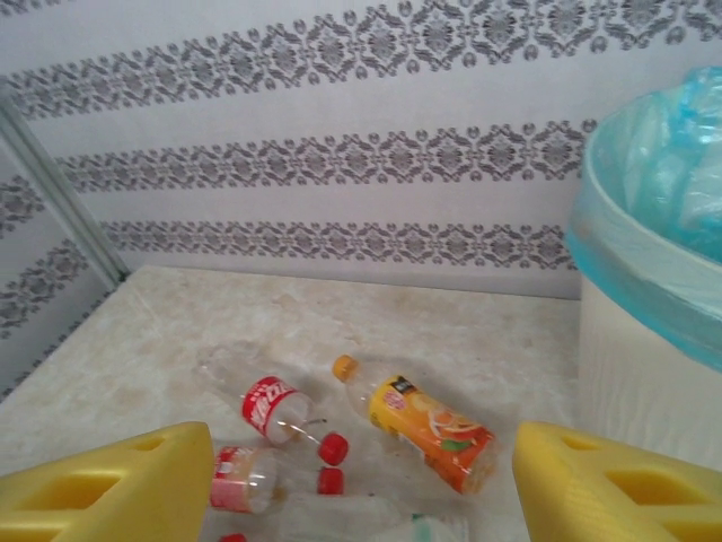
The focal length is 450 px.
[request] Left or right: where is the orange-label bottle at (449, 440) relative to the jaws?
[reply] Right for the orange-label bottle at (449, 440).
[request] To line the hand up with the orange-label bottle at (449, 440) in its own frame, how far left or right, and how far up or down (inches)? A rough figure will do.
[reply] It's 3in to the right and 10in down.
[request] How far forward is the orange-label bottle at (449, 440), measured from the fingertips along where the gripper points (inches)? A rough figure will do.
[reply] 9in ahead.
